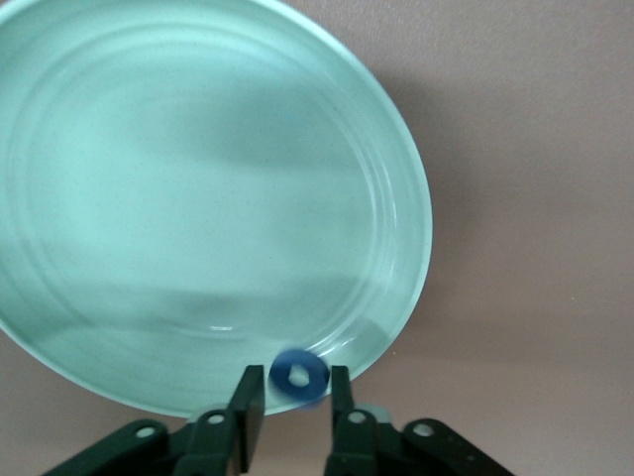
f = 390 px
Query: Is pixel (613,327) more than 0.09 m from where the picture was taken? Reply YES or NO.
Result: YES
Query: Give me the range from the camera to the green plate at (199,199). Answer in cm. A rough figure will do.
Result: about 17 cm
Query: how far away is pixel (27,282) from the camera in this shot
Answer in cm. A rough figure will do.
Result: about 18 cm
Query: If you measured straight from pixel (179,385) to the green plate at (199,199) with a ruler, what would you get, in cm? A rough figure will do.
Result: about 11 cm
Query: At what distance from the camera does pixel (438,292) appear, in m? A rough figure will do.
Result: about 0.20 m
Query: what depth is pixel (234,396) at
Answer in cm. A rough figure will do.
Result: about 13 cm
